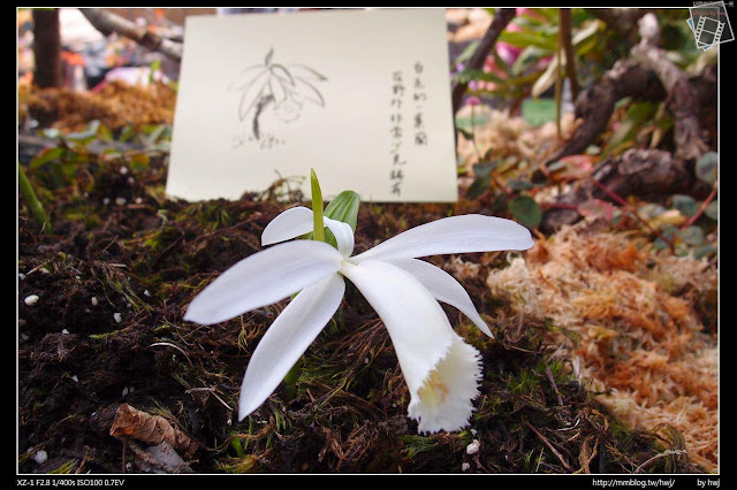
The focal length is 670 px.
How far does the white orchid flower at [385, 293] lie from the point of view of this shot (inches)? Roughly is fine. 7 in
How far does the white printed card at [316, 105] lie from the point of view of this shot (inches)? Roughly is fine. 12 in
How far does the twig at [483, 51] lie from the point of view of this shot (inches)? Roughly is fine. 14 in
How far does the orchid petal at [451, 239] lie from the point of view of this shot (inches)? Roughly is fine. 8 in
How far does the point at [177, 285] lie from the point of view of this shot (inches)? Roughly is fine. 9 in
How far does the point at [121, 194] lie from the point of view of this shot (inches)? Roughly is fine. 12 in
